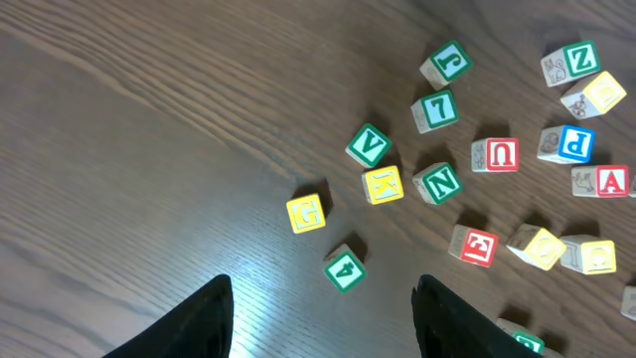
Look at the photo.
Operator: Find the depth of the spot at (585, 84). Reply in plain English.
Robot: 0.30 m or so.
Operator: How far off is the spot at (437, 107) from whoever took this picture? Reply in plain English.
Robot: Depth: 0.29 m.
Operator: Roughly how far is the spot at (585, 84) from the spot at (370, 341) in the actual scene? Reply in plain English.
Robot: The distance is about 0.32 m.
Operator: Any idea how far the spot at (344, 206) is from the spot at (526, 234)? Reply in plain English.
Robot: Around 0.18 m, point to point.
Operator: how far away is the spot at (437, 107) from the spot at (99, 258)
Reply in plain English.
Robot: Approximately 0.36 m.
